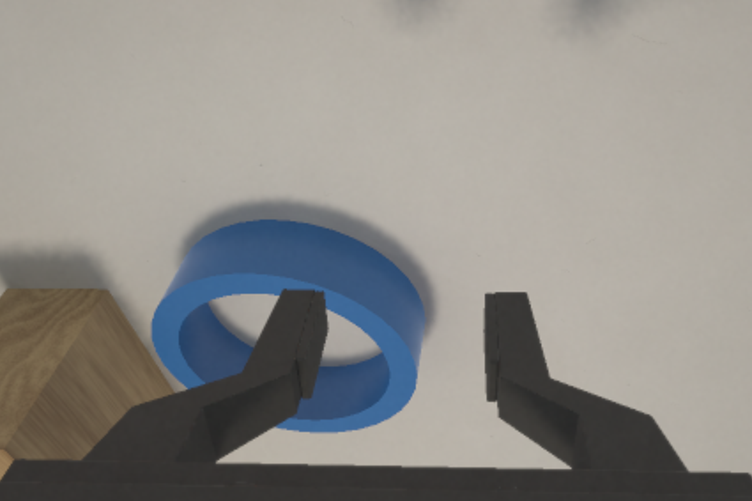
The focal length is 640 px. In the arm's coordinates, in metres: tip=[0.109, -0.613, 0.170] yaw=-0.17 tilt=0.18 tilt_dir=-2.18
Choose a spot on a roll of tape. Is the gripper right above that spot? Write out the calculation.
Roll of tape: pixel (296, 264)
Where the gripper would land: (441, 111)
Offset right in the picture ≈ -0.044 m
Offset up in the picture ≈ -0.049 m
Picture right, in the arm's axes = (cos(yaw), sin(yaw)) = (cos(-0.17), sin(-0.17)) = (0.986, -0.169)
Picture up, in the arm's axes = (-sin(yaw), cos(yaw)) = (0.169, 0.986)
Move = offset right × picture right + offset up × picture up = -0.044 × (0.986, -0.169) + (-0.049) × (0.169, 0.986) = (-0.052, -0.041) m
Goal = tip + move = (0.109, -0.613) + (-0.052, -0.041) = (0.057, -0.654) m
Distance to move = √((-0.052)² + (-0.041)²) = 0.066 m
Lined up (within 0.02 m)? 0.066 ≥ 0.02, so no
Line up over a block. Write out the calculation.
Block: pixel (27, 388)
Where the gripper would land: (441, 111)
Offset right in the picture ≈ -0.138 m
Offset up in the picture ≈ -0.093 m
Picture right, in the arm's axes = (cos(yaw), sin(yaw)) = (cos(-0.17), sin(-0.17)) = (0.986, -0.169)
Picture up, in the arm's axes = (-sin(yaw), cos(yaw)) = (0.169, 0.986)
Move = offset right × picture right + offset up × picture up = -0.138 × (0.986, -0.169) + (-0.093) × (0.169, 0.986) = (-0.152, -0.068) m
Goal = tip + move = (0.109, -0.613) + (-0.152, -0.068) = (-0.043, -0.681) m
Distance to move = √((-0.152)² + (-0.068)²) = 0.167 m
Already lined up (within 0.02 m)? 0.167 ≥ 0.02, so no
